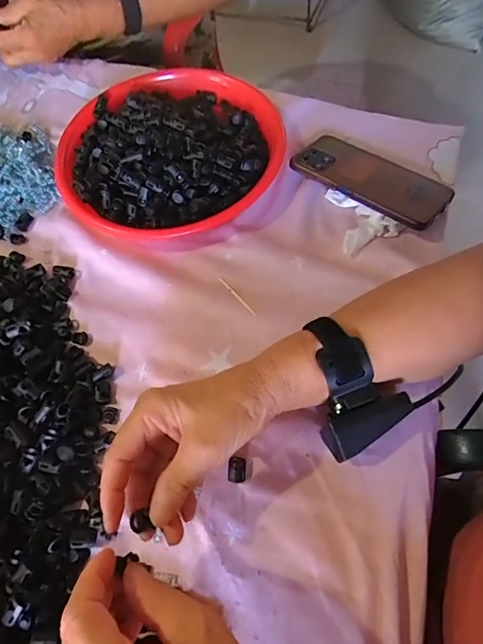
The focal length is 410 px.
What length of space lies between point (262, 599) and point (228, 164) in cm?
39.9

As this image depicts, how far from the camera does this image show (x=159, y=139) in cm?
44.2

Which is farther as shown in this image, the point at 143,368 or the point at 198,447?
the point at 143,368

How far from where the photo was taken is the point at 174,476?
265mm

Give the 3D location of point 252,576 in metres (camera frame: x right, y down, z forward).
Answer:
(0.008, 0.188, 0.302)

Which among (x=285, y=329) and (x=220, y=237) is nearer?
(x=285, y=329)

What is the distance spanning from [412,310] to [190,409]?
180 millimetres

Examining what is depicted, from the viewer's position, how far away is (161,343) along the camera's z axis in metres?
0.385

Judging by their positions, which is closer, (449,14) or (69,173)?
(69,173)

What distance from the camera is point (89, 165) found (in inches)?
18.48

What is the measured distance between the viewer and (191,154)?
1.437 feet

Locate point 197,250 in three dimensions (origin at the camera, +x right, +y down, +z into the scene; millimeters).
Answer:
(-46, -75, 429)

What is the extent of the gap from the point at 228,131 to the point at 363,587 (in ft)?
1.531

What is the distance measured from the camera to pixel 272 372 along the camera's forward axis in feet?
0.962

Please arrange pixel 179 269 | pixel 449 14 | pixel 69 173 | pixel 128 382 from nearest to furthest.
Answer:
pixel 128 382 → pixel 179 269 → pixel 69 173 → pixel 449 14

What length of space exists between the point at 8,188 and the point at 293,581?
48.1 cm

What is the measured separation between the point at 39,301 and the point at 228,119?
0.303 metres

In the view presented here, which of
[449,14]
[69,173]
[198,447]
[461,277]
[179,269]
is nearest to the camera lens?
[198,447]

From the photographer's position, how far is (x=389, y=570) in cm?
29.7

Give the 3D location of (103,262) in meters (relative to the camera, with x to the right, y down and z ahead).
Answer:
(-0.143, -0.062, 0.426)

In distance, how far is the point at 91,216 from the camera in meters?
0.426

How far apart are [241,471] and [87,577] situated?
0.134 meters

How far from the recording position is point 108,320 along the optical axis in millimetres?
401
